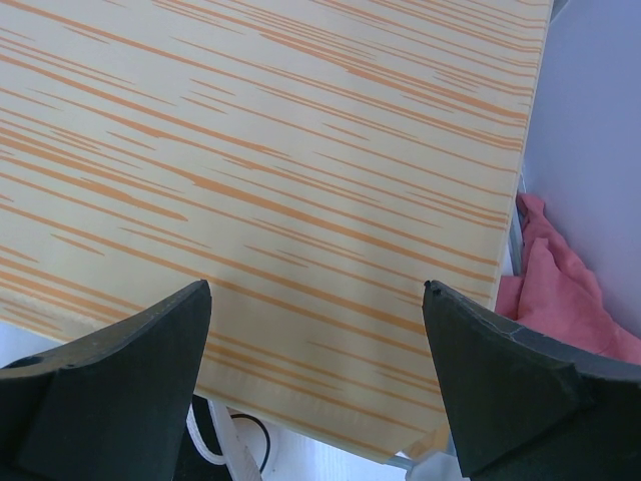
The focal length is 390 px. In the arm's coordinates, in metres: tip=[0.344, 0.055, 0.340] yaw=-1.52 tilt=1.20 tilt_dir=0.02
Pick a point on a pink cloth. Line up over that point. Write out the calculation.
Pink cloth: pixel (553, 300)
Spot straight below the gripper: (312, 293)
Offset right in the image ≈ 0.311 m
Offset up in the image ≈ 0.046 m
Image right, in the arm's axes = (cos(yaw), sin(yaw)) = (cos(-1.52), sin(-1.52)) = (0.051, -0.999)
Image up, in the arm's axes = (-sin(yaw), cos(yaw)) = (0.999, 0.051)
Move = offset right × image right + offset up × image up = 0.311 × (0.051, -0.999) + 0.046 × (0.999, 0.051) = (0.062, -0.308) m
New position = tip + move = (0.344, 0.055) + (0.062, -0.308) = (0.406, -0.253) m
Distance to move = √(0.062² + (-0.308)²) = 0.314 m
Lined up already (within 0.02 m)? 0.314 ≥ 0.02, so no
